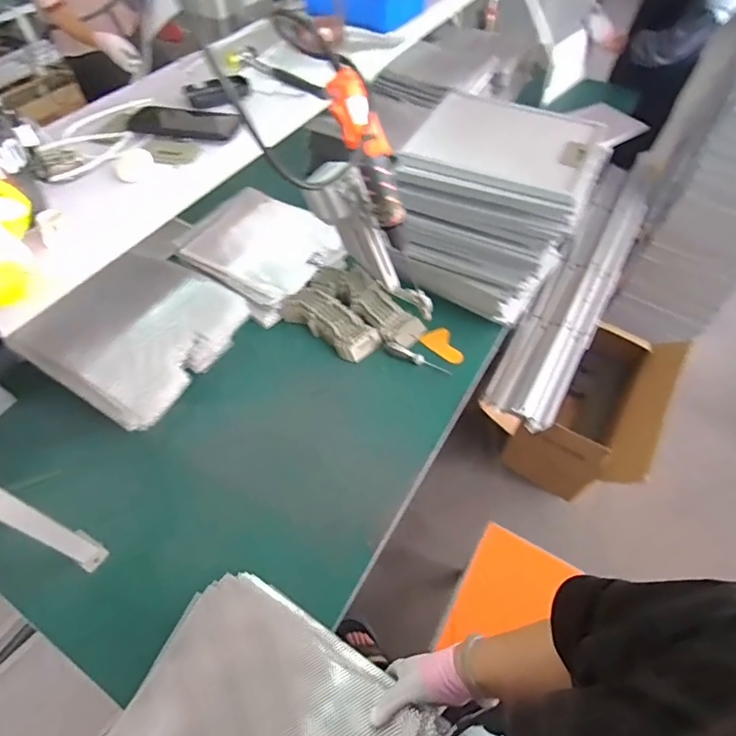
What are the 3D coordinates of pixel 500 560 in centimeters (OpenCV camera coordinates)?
(29.0, 42.1, 101.4)

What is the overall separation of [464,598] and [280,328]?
724 millimetres

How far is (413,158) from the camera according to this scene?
90.5cm

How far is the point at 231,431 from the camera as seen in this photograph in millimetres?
1078

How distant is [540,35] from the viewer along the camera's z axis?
1671 millimetres

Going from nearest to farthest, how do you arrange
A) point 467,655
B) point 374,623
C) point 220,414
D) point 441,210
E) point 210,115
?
point 467,655, point 210,115, point 441,210, point 220,414, point 374,623

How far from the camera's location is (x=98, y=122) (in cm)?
73.0

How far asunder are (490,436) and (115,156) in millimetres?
1129

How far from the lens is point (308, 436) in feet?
3.670

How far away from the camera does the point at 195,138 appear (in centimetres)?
71.2

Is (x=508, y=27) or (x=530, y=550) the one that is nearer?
(x=530, y=550)

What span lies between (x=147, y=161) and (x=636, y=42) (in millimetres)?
1755

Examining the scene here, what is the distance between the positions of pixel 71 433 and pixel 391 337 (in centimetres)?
68.3

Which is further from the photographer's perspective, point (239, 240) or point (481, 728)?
point (239, 240)

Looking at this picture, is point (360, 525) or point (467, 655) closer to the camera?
point (467, 655)

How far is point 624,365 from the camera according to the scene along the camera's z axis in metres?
1.463

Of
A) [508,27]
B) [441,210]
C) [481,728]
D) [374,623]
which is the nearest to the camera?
[481,728]

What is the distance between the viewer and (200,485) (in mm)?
1040

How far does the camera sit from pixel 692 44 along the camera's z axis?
1523mm

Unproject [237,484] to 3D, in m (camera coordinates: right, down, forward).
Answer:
(-0.301, 0.270, 1.072)

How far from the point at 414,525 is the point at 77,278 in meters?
1.173

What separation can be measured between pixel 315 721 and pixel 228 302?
2.180 feet

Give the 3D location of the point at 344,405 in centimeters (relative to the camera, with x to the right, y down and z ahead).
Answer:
(-5.6, 9.1, 111.9)
